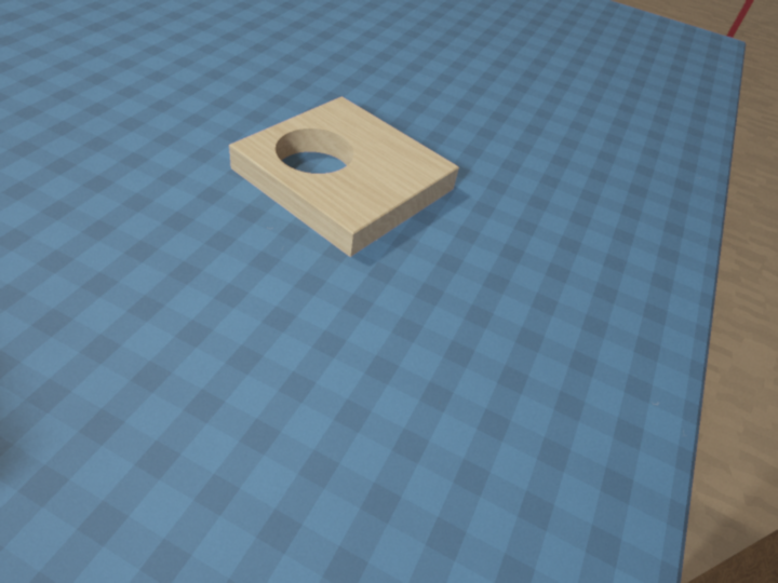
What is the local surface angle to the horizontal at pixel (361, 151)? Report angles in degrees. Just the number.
0

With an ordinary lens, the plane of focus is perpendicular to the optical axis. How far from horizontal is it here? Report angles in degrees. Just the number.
43

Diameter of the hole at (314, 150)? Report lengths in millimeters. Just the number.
33

